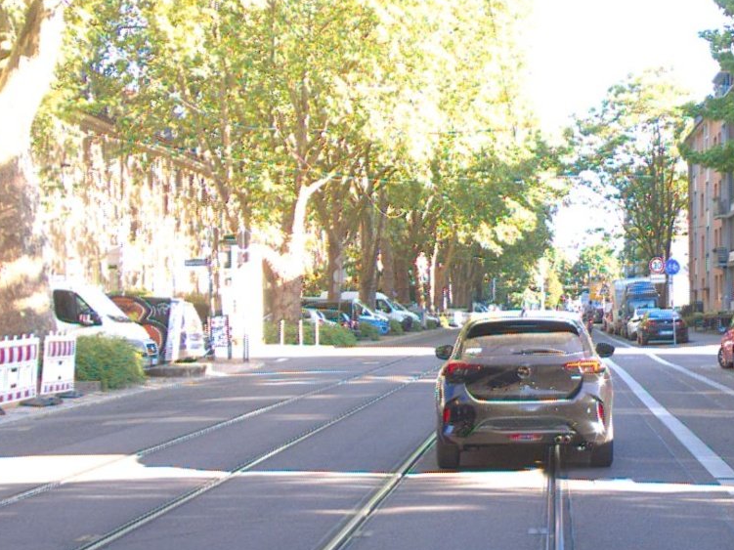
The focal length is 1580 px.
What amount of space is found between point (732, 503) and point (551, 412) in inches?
99.4

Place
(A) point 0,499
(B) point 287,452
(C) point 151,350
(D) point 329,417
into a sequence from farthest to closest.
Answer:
1. (C) point 151,350
2. (D) point 329,417
3. (B) point 287,452
4. (A) point 0,499

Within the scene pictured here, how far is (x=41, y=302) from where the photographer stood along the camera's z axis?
3351cm

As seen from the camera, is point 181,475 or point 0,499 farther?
point 181,475

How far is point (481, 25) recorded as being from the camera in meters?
63.3

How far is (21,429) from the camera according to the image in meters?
23.2

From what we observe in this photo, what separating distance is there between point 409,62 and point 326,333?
1102 centimetres

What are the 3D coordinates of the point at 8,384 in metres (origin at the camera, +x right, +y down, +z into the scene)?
(-5.78, 1.71, 26.84)

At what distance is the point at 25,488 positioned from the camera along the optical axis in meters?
14.3

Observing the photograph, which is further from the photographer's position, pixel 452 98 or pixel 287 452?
pixel 452 98

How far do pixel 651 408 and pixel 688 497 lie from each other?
425 inches

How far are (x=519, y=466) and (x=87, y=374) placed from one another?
18.3 meters

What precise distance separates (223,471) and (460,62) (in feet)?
166

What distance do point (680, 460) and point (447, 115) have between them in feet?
161

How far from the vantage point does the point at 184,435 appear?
786 inches

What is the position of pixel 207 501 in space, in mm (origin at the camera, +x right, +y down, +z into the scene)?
(-1256, 1727, 12891)

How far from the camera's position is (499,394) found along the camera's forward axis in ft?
46.7

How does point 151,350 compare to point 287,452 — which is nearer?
point 287,452

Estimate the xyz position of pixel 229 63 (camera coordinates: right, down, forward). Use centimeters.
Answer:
(-559, -826, 6658)

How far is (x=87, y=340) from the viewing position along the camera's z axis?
1303 inches

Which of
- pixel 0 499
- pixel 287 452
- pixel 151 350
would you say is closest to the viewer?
pixel 0 499

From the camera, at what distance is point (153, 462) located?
16316 millimetres

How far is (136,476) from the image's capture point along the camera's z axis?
1522cm
